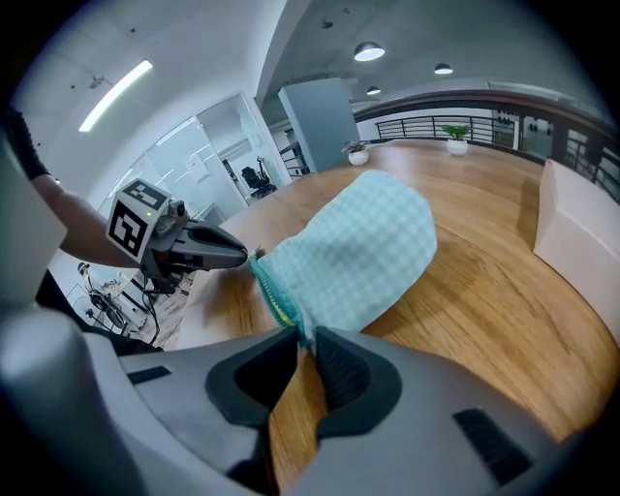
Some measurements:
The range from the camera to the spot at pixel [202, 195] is 2240 mm.
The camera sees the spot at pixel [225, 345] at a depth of 68 mm.
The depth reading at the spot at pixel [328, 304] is 116 mm.
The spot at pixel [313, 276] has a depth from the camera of 132 mm.
